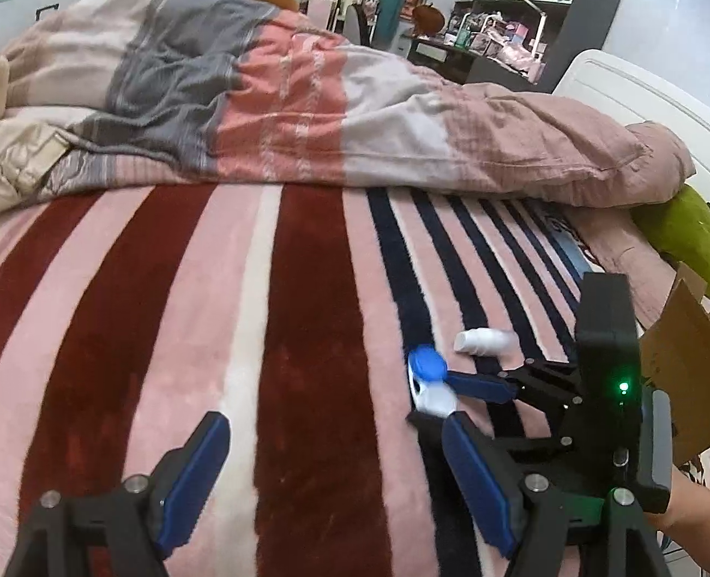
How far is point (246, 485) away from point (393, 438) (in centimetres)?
9.7

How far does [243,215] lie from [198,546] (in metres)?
0.291

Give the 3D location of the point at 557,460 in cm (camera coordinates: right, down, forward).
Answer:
(11.0, 8.7, 13.7)

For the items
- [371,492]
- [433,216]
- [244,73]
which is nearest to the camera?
[371,492]

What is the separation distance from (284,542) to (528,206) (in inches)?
26.92

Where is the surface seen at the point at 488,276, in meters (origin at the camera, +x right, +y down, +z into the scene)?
(0.157, -0.016, 0.371)

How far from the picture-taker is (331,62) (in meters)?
0.374

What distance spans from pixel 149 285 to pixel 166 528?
214mm

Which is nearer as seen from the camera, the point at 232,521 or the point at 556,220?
the point at 232,521

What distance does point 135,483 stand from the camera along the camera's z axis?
0.064 metres

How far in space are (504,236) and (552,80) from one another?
128.7cm

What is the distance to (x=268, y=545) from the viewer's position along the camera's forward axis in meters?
0.130

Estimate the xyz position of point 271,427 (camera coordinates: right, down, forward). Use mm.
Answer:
(-49, 81, 180)

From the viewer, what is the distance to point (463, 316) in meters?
0.306

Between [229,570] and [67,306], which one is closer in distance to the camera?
[229,570]

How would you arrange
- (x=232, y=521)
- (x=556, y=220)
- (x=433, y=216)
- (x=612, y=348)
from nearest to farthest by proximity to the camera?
(x=612, y=348) < (x=232, y=521) < (x=433, y=216) < (x=556, y=220)

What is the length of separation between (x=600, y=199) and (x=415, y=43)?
195.9cm

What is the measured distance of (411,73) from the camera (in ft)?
1.469

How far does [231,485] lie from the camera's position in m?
0.148

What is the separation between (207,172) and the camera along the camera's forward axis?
0.343 metres

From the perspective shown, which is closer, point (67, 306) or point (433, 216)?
point (67, 306)

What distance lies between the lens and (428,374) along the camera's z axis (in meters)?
0.232

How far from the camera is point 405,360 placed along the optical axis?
24.8cm
